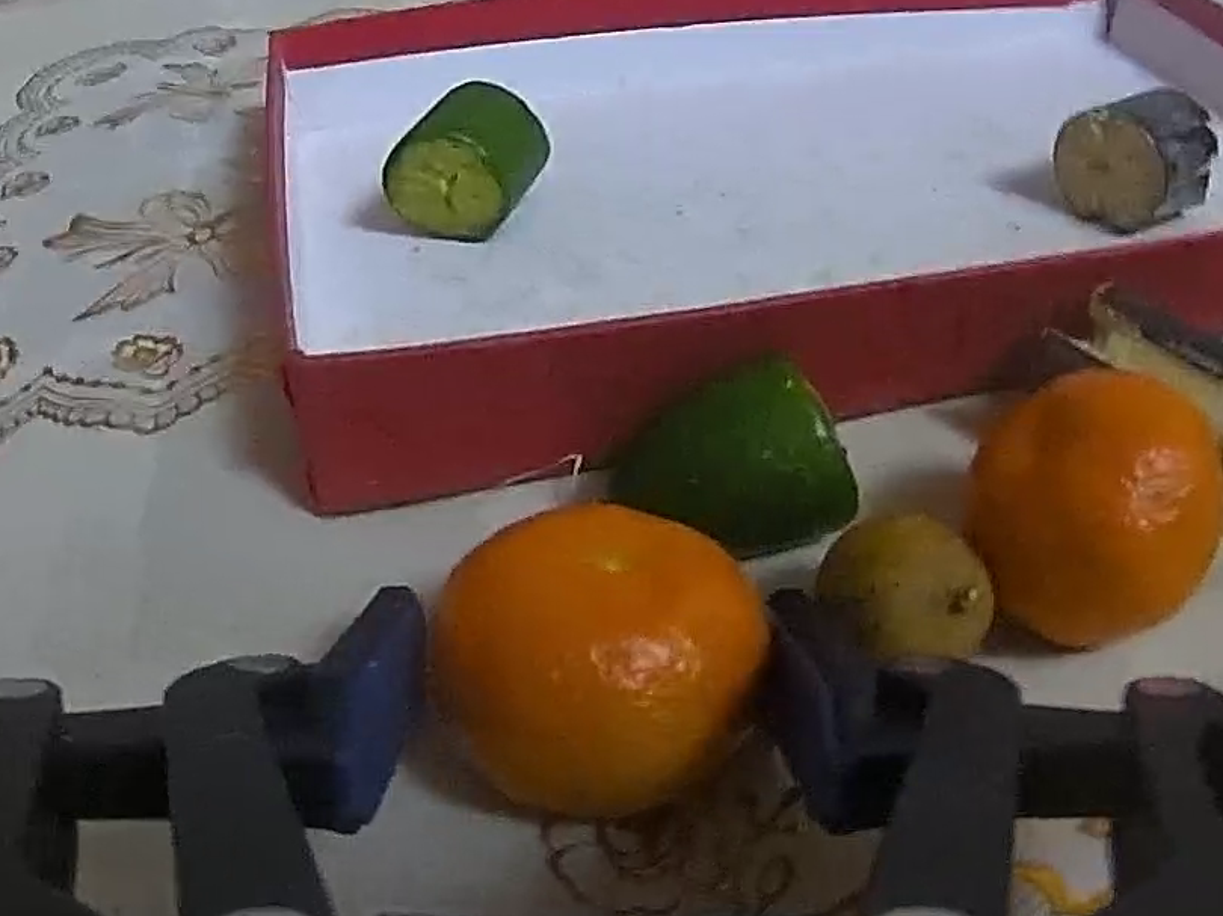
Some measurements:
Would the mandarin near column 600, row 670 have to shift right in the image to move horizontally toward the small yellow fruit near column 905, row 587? yes
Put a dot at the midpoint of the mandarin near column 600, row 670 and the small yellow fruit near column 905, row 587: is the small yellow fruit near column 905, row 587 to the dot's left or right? right
